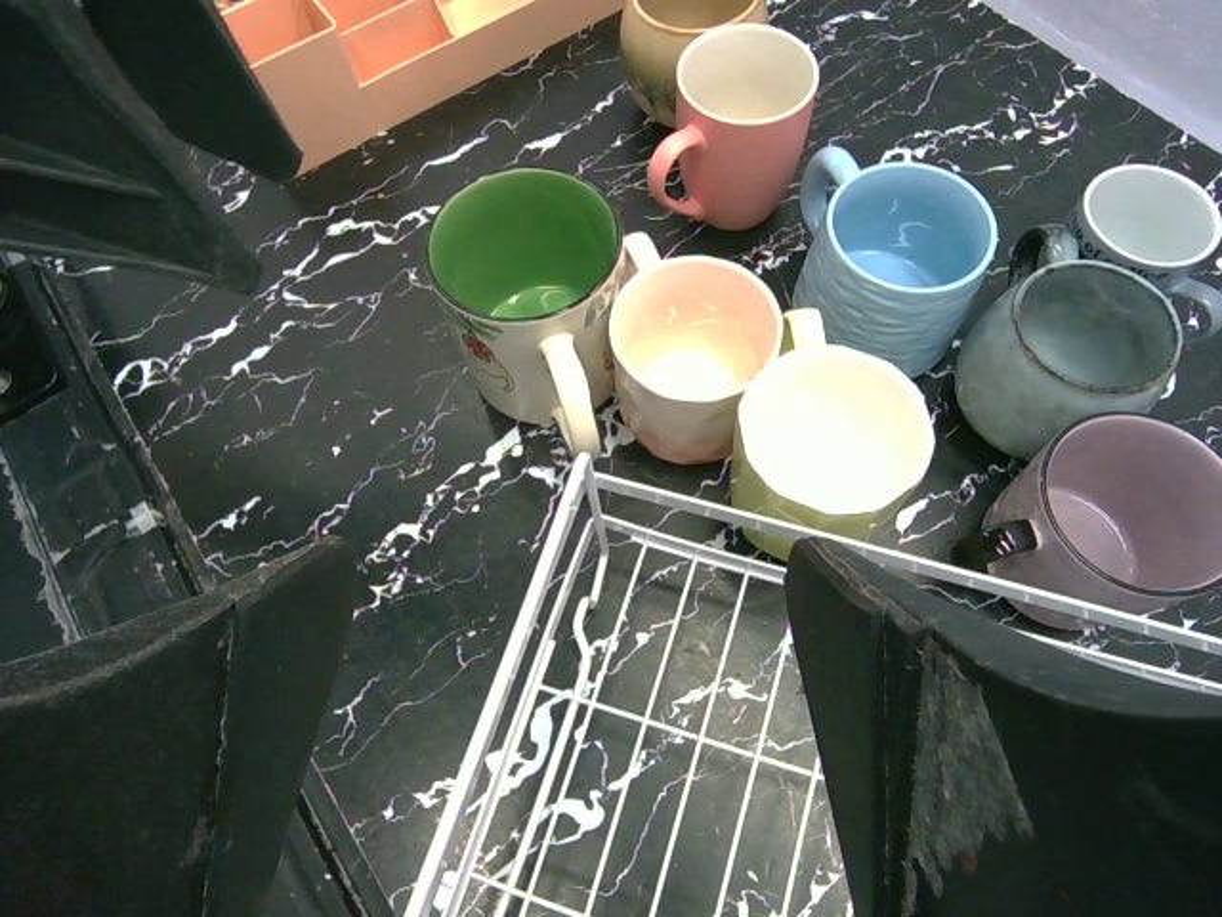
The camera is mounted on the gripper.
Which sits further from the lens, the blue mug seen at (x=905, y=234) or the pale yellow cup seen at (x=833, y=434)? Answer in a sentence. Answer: Between the pale yellow cup seen at (x=833, y=434) and the blue mug seen at (x=905, y=234), the greater distance from the camera belongs to the blue mug.
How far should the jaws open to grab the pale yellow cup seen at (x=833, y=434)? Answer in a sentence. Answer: A gripper closing on the pale yellow cup seen at (x=833, y=434) needs an opening of about 8.2 cm.
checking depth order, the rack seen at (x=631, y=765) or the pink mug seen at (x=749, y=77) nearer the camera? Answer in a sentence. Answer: Of the rack seen at (x=631, y=765) and the pink mug seen at (x=749, y=77), the shallower in depth is the rack.
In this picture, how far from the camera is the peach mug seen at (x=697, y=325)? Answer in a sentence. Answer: In this image, the depth of the peach mug seen at (x=697, y=325) is roughly 41.9 cm.
